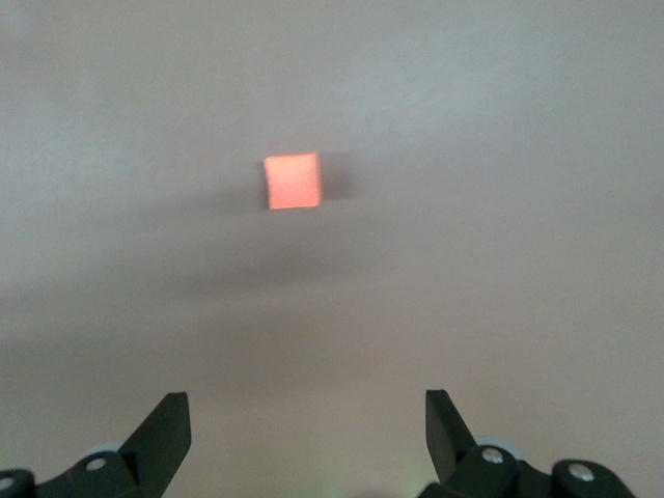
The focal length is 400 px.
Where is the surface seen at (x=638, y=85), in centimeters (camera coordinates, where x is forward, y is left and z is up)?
(49.0, -37.4, 20.3)

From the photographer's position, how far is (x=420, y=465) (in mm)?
668

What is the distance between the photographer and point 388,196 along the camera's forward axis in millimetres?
550

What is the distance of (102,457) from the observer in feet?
0.349

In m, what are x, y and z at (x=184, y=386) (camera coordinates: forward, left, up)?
(0.651, 0.245, -0.221)

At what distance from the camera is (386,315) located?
23.51 inches

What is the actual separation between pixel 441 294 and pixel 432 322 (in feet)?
0.151

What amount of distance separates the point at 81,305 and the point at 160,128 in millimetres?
310

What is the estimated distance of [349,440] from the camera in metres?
0.661

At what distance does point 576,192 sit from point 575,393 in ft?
1.031

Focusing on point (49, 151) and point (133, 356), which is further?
point (133, 356)

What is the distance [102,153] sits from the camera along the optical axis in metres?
0.555

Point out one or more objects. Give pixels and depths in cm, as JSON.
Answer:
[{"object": "orange block", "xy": [292, 180], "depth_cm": 49.8}]

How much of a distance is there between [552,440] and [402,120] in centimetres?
55.6

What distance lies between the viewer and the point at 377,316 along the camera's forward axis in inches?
23.55

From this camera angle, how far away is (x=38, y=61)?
0.525 m

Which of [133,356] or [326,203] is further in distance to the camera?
[133,356]

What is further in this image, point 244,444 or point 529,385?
point 244,444
